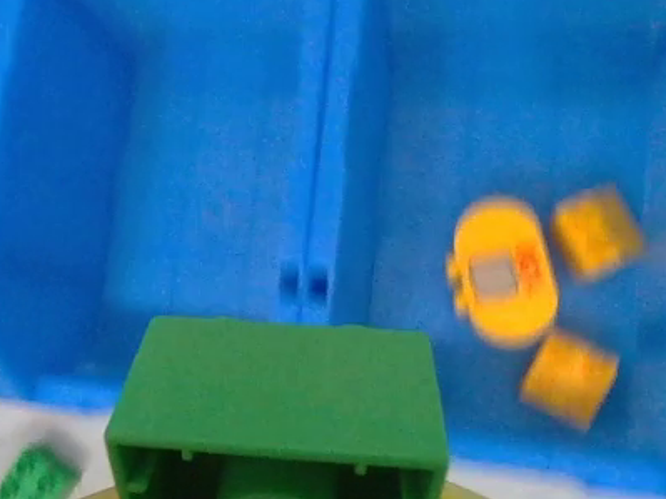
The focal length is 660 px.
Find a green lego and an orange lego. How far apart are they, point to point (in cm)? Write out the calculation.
Green lego: at (277, 451), depth: about 5.9 cm
Orange lego: at (571, 376), depth: about 29.4 cm
Offset in the image plane: about 14.2 cm
Depth offset = 29.4 - 5.9 = 23.5 cm
Total distance = sqrt(offset in the image plane^2 + depth offset^2) = sqrt(14.2^2 + 23.5^2) = 27.5 cm
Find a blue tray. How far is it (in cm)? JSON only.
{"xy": [44, 122], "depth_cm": 31.6}
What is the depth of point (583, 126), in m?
0.33
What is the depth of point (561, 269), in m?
0.32
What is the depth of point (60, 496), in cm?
36.0
